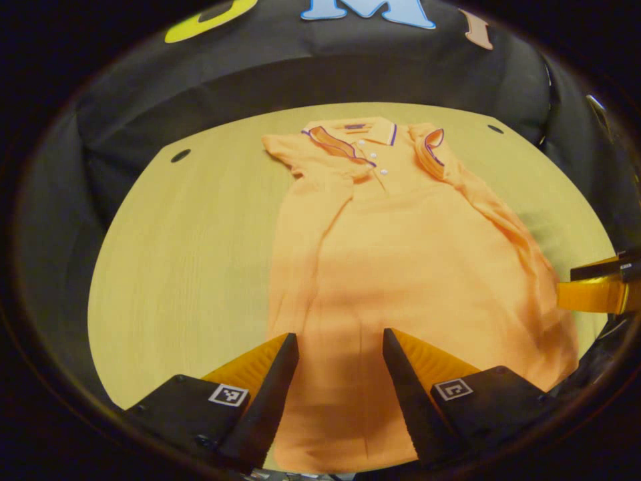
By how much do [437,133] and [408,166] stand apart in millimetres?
95

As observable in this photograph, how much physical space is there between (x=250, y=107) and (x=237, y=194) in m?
0.407

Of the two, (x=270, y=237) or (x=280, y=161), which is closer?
(x=270, y=237)

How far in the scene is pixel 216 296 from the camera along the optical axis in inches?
7.45

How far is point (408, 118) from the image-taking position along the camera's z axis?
1.156 ft

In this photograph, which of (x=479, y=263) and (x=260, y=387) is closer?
(x=260, y=387)

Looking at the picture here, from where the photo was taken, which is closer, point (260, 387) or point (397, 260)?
point (260, 387)

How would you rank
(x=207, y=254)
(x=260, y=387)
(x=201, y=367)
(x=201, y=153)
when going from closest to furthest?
(x=260, y=387)
(x=201, y=367)
(x=207, y=254)
(x=201, y=153)

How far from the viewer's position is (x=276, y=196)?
0.872 feet

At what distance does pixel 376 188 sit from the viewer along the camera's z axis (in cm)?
23.7

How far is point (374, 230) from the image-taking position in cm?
20.1

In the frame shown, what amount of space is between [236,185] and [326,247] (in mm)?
200

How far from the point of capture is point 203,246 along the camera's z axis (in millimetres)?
232

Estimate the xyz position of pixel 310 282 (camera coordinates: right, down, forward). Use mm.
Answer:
(-9, 41, 177)

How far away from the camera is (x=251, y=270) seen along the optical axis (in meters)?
0.203

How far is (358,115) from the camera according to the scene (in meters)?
0.382

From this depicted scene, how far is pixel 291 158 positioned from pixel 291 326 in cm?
25.5

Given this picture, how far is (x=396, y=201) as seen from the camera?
0.219 m

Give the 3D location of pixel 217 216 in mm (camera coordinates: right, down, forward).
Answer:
(-140, -38, 263)

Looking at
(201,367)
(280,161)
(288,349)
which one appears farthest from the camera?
(280,161)

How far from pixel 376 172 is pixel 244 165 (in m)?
0.225

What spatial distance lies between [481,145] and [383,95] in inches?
11.47

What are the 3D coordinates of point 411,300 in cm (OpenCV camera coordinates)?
(7.3, 5.6, 15.5)
